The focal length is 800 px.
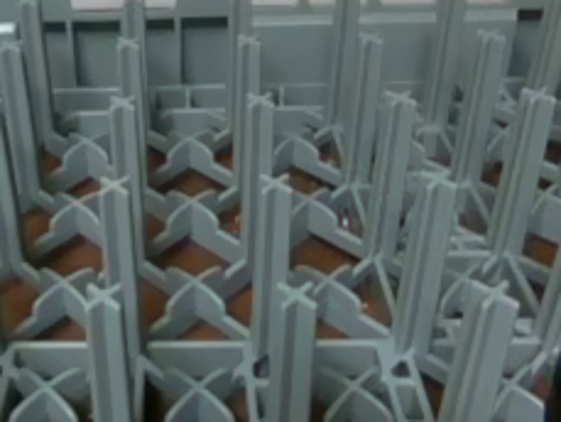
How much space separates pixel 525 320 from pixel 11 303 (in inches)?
8.15

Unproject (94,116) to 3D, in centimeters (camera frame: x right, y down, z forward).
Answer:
(-10.4, -5.2, 43.1)

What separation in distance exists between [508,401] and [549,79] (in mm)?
227

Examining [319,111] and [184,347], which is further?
[319,111]

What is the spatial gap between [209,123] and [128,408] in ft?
0.709

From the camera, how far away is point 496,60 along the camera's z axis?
38.8 cm

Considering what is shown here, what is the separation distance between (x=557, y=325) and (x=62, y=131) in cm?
26.0

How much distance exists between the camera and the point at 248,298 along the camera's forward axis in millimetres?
343

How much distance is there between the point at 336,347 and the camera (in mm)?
313

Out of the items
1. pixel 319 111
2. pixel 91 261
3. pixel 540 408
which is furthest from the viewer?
pixel 319 111

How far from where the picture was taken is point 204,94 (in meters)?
0.450

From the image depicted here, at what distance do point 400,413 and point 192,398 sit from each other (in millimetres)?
72

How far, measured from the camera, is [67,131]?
431mm

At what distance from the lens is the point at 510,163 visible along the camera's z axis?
35.5 centimetres

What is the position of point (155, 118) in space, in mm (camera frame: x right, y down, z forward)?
(-70, -51, 436)

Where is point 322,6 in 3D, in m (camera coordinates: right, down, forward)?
(0.022, -0.112, 0.437)

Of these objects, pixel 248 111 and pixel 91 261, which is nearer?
pixel 248 111

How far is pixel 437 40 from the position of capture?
440 mm

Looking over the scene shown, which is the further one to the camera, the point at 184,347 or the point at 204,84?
the point at 204,84

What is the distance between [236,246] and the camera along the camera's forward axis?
0.358 metres

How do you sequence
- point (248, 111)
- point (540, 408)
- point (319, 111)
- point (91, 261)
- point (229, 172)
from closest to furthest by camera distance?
point (540, 408) → point (248, 111) → point (91, 261) → point (229, 172) → point (319, 111)

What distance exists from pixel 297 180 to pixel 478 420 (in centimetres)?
17.4

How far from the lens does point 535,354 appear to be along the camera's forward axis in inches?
12.86
